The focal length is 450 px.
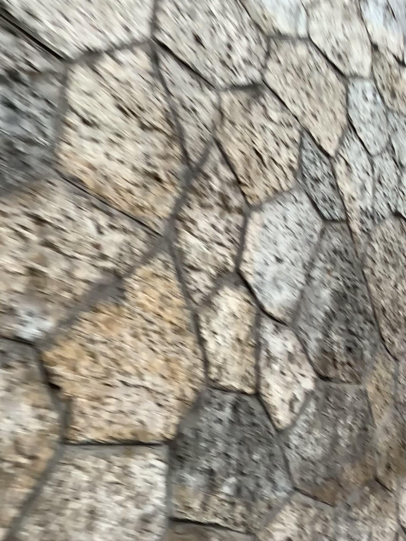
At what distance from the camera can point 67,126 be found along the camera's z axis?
104cm

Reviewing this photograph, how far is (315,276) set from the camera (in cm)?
162

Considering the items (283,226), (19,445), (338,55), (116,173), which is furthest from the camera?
(338,55)

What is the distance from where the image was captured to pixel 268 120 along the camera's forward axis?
1499mm

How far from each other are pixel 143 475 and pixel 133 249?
56cm

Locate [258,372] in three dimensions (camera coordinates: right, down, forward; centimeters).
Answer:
(17, 33, 139)

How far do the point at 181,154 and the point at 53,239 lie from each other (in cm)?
45

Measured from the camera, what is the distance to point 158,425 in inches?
45.2

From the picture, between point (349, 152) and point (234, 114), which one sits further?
point (349, 152)

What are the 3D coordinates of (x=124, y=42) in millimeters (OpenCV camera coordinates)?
(-197, -566, 1150)

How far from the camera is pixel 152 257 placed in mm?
1170

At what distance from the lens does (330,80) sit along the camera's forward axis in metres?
1.75

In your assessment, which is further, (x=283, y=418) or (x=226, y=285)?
(x=283, y=418)

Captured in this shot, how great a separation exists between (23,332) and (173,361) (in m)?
0.41

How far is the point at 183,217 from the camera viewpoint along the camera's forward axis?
124cm

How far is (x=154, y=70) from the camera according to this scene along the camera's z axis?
3.97 ft

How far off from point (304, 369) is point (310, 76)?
3.49 ft

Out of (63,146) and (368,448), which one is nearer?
(63,146)

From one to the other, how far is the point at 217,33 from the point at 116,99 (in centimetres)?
45

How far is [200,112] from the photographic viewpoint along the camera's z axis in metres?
1.31

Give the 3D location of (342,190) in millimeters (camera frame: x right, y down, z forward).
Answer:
(545, -289, 1755)

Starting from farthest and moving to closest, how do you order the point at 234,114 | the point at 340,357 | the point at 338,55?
the point at 338,55, the point at 340,357, the point at 234,114

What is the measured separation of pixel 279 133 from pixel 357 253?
599 mm
